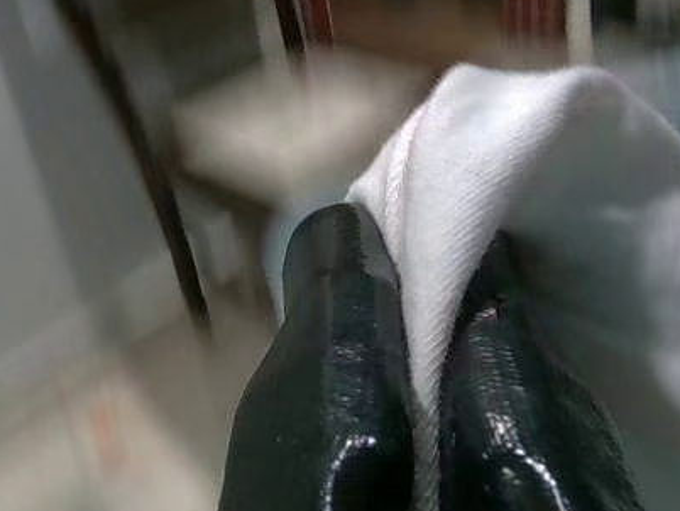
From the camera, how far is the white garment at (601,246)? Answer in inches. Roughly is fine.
approx. 3 inches

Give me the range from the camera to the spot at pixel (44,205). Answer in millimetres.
approx. 989 millimetres

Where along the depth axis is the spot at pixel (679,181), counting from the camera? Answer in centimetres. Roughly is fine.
approx. 9 centimetres

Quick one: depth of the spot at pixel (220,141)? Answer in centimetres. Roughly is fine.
approx. 94 centimetres

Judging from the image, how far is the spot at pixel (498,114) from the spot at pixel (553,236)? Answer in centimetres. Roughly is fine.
approx. 2 centimetres

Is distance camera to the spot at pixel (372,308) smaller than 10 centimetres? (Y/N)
Y

